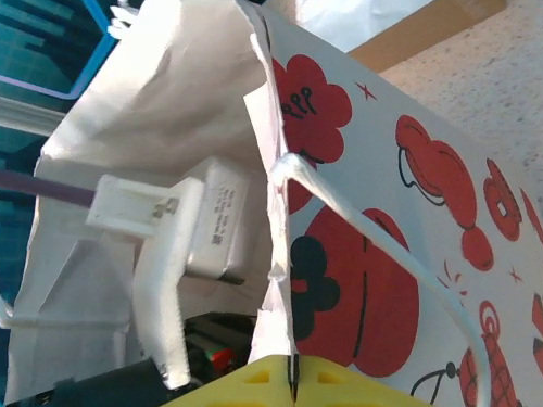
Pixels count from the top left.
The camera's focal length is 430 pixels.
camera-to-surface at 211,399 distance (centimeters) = 7.0
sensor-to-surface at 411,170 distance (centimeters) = 15.4
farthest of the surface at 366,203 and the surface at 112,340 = surface at 112,340
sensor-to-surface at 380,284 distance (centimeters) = 11.7
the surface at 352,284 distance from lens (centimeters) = 11.0
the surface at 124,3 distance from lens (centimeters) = 54.0
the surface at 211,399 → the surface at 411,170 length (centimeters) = 11.4
